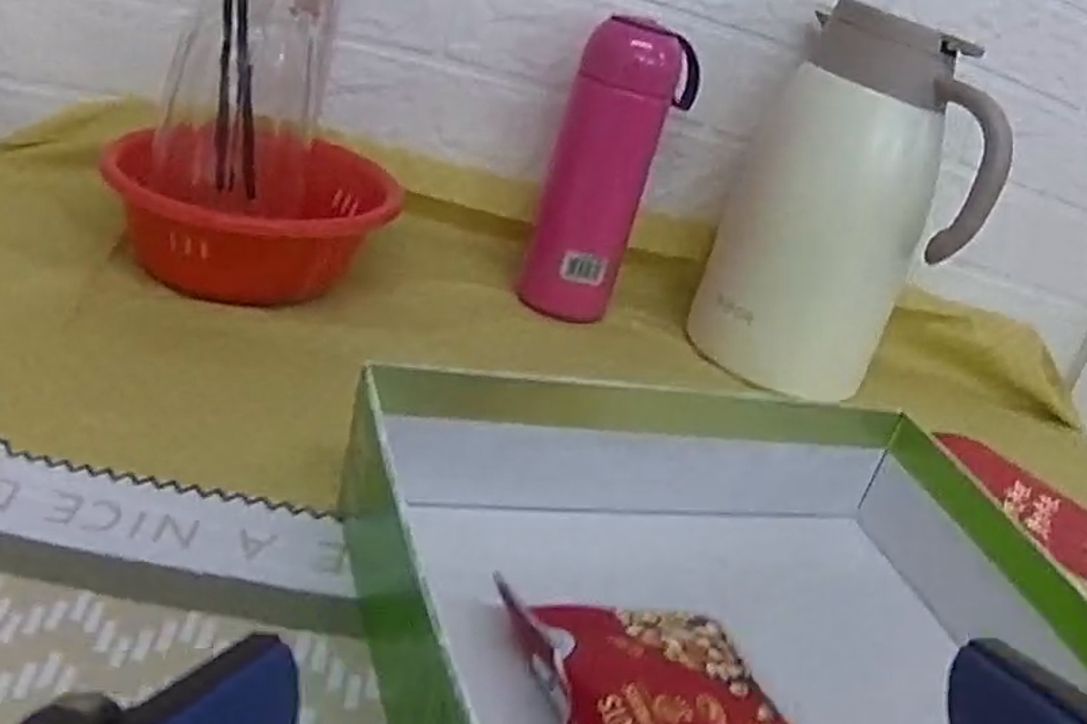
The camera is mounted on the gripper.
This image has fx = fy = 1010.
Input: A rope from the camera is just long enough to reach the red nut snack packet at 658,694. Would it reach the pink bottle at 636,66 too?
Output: no
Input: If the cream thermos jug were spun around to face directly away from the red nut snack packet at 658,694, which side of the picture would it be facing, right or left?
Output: right
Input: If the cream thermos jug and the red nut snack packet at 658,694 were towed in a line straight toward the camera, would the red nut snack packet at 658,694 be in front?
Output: yes
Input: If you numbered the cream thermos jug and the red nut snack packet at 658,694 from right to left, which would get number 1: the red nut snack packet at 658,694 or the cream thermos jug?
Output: the cream thermos jug
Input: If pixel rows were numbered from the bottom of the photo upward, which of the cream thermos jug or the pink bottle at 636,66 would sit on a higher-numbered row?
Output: the pink bottle
